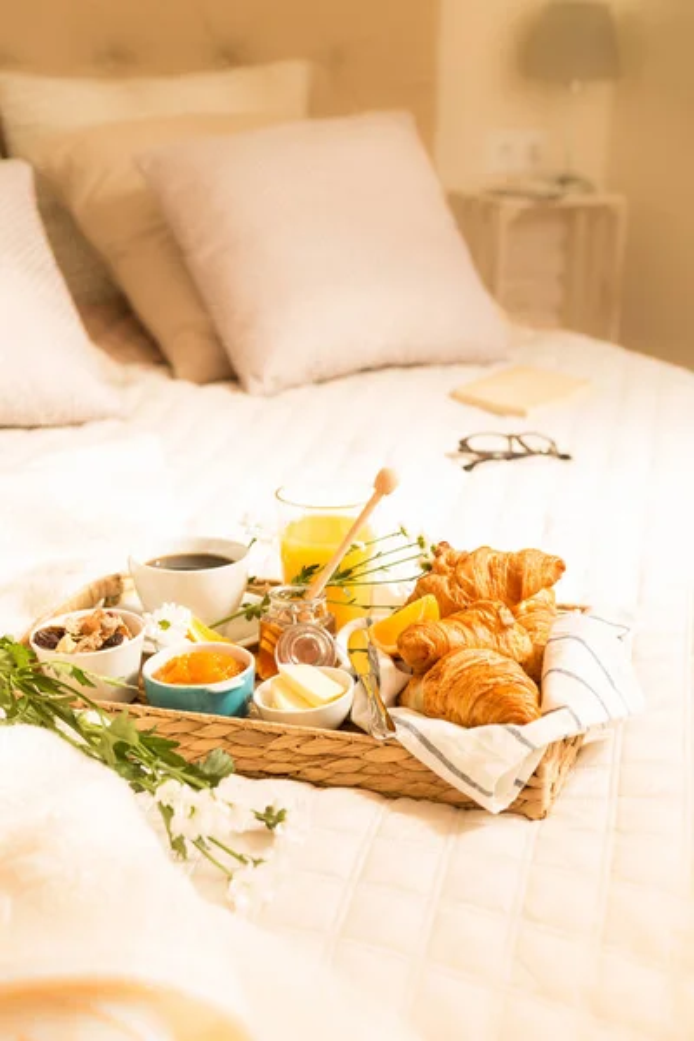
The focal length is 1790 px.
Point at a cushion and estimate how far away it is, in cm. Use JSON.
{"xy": [325, 248], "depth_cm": 230.2}
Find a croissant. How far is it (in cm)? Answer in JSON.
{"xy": [486, 576], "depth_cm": 141.8}
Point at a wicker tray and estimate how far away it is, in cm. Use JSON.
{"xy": [316, 746], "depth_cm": 128.8}
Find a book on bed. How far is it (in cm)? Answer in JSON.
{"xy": [517, 391], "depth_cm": 219.0}
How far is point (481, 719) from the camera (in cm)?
127.1
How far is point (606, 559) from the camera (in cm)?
168.5
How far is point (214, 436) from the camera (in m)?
2.063
